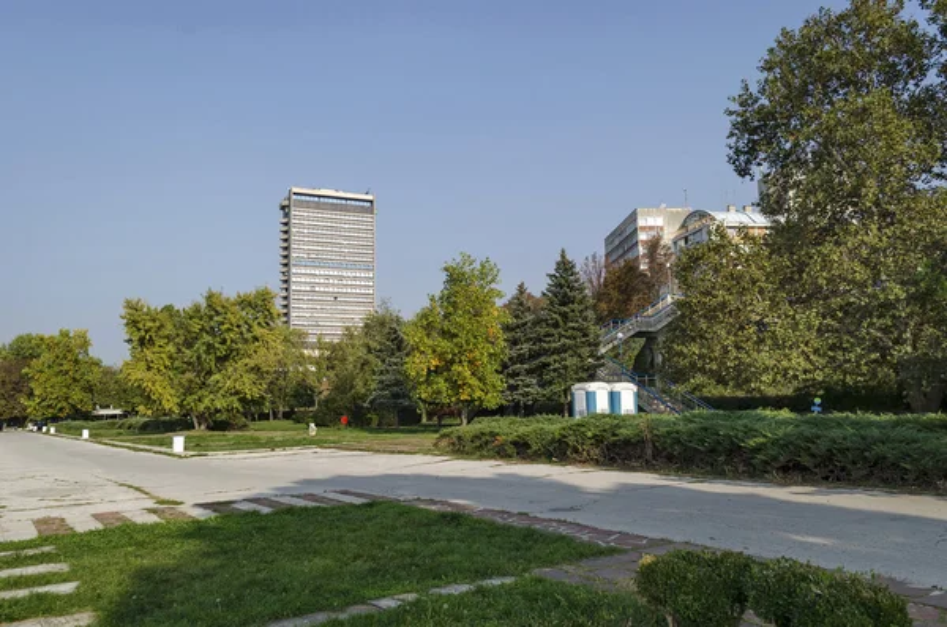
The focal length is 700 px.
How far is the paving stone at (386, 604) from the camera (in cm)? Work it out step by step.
Edges: (371, 605), (403, 601)
Actual span ≈ 23.6 cm
Span in the image = √((403 - 371)² + (605 - 601)²) = 32 px
Depth = focal length × actual span / span in the image = 700 × 23.6 / 32 = 516.2 cm
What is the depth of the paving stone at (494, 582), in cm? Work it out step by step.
Edges: (478, 585), (515, 578)
Actual span ≈ 31.0 cm
Span in the image = √((515 - 478)² + (585 - 578)²) = 38 px
Depth = focal length × actual span / span in the image = 700 × 31.0 / 38 = 571.1 cm
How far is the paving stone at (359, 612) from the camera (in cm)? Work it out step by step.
Edges: (337, 618), (380, 611)
Actual span ≈ 31.0 cm
Span in the image = √((380 - 337)² + (618 - 611)²) = 44 px
Depth = focal length × actual span / span in the image = 700 × 31.0 / 44 = 493.2 cm
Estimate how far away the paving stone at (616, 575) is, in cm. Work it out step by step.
Edges: (597, 576), (635, 572)
Actual span ≈ 32.6 cm
Span in the image = √((635 - 597)² + (576 - 572)²) = 38 px
Depth = focal length × actual span / span in the image = 700 × 32.6 / 38 = 600.5 cm
